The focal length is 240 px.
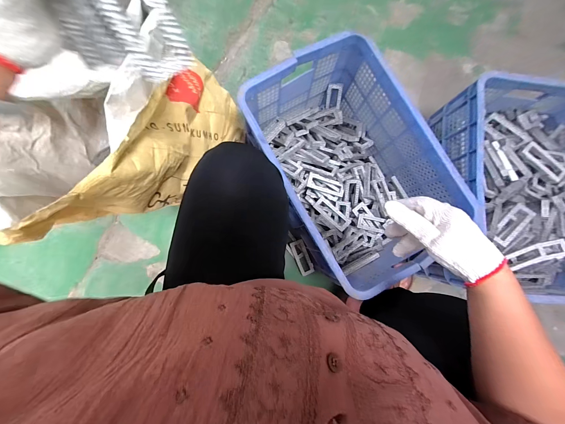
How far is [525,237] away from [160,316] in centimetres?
75.7

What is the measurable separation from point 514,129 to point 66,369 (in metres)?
0.89

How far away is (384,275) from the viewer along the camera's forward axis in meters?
0.52

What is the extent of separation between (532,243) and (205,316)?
0.76m

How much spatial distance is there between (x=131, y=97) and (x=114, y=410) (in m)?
0.37

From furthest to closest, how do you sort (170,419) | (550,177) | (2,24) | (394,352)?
(550,177), (394,352), (2,24), (170,419)

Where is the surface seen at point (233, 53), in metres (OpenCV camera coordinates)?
(-0.167, -0.541, 0.819)

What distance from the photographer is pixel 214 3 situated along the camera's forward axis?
83.1 cm

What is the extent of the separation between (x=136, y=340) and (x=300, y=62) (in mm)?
593

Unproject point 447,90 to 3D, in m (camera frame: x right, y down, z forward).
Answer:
(0.628, -0.461, 0.914)

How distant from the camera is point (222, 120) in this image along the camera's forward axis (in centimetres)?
61.2

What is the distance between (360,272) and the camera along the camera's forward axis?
0.61 m

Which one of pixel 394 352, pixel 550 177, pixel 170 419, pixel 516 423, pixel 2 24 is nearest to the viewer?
pixel 170 419

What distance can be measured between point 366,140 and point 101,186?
660 millimetres

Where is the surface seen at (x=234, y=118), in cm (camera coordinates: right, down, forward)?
(-13.2, -26.0, 66.5)

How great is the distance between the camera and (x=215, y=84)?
638 millimetres

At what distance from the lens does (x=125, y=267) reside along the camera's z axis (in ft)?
2.41

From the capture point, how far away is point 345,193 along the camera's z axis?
2.335ft

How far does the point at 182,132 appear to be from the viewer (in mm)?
438

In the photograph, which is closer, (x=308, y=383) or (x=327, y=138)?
(x=308, y=383)

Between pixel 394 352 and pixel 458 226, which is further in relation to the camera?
pixel 458 226

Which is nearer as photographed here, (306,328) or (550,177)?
(306,328)

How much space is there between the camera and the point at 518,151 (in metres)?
0.60
